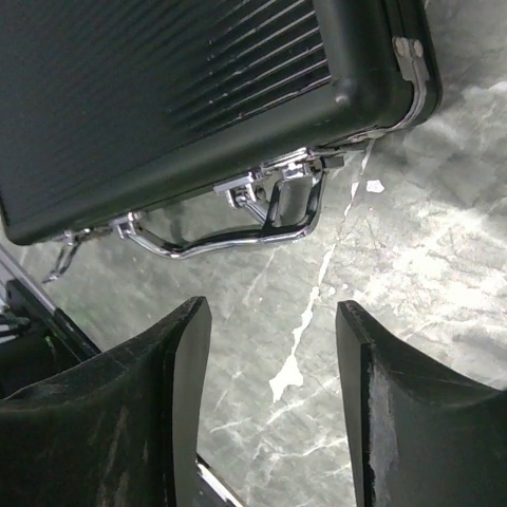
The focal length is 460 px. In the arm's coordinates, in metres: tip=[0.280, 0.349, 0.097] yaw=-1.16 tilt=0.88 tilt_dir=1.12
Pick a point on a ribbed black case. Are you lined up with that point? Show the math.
Ribbed black case: at (141, 95)
Spot straight below the gripper: (391, 256)
Gap right in the picture ≈ -0.094 m
Gap up in the picture ≈ 0.073 m
Picture right, in the arm's axes = (cos(yaw), sin(yaw)) = (cos(-1.16), sin(-1.16)) = (0.399, -0.917)
Picture up, in the arm's axes = (-sin(yaw), cos(yaw)) = (0.917, 0.399)
Move = gap right · picture right + gap up · picture up = -0.094 · (0.399, -0.917) + 0.073 · (0.917, 0.399) = (0.029, 0.115) m
New position = tip + move = (0.280, 0.349) + (0.029, 0.115) = (0.309, 0.464) m
Distance to move = √(0.029² + 0.115²) = 0.119 m
Lined up (within 0.02 m)? 0.119 ≥ 0.02, so no
